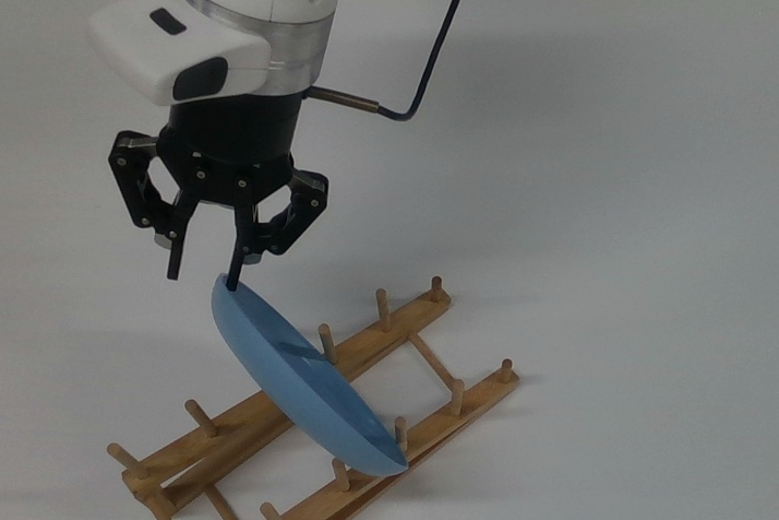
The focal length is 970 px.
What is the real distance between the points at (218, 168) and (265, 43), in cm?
11.9
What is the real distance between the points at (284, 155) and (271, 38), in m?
0.098
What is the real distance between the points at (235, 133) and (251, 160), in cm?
2.1
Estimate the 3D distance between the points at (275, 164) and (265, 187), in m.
0.019
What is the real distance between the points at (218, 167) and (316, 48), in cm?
11.3
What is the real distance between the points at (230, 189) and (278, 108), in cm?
8.2
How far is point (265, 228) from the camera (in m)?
0.661
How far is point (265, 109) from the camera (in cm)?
56.0
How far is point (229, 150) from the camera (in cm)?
57.2
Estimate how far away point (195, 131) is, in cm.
56.8
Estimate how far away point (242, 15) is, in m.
0.510
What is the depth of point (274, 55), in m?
0.529
